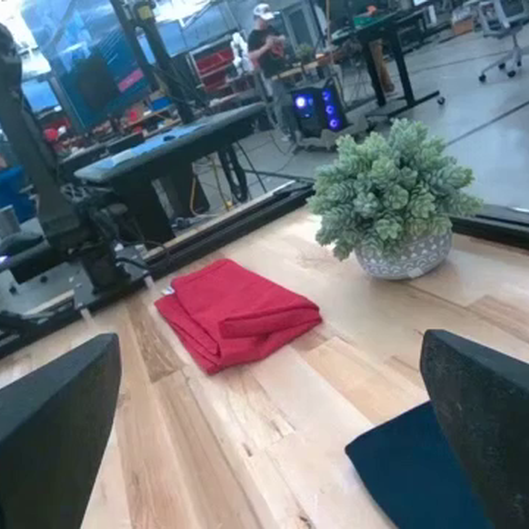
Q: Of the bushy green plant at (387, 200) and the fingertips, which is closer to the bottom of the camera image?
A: The fingertips.
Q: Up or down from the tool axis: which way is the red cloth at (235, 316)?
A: down
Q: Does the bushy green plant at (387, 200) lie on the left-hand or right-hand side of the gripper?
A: right
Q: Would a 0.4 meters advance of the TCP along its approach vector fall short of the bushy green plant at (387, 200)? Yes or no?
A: No.
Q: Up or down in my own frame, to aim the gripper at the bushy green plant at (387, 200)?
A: down
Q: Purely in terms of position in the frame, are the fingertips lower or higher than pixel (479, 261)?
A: Lower.
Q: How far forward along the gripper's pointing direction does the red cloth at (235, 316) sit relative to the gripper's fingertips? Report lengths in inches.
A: 12.8
